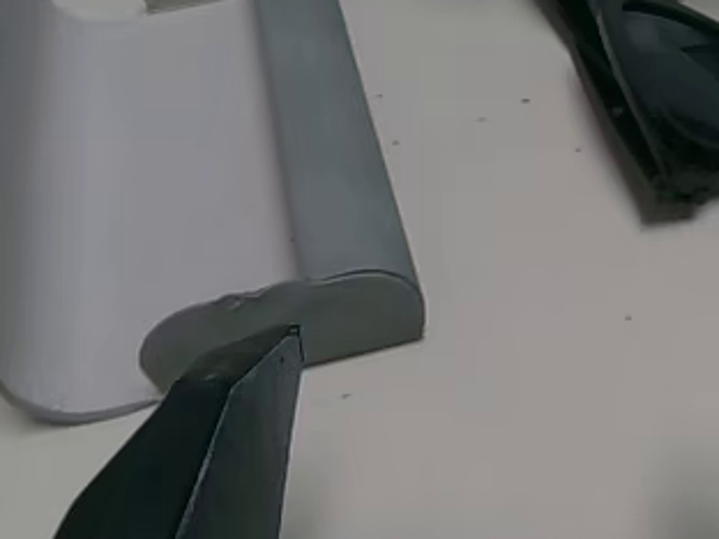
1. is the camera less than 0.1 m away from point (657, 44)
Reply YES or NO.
NO
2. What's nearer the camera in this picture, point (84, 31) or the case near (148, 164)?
case near (148, 164)
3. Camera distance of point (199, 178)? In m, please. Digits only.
0.237
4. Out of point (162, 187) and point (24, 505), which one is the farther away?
point (162, 187)
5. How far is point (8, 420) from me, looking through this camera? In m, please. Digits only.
0.199
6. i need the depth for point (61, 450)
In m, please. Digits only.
0.192
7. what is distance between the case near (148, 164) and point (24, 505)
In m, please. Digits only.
0.096
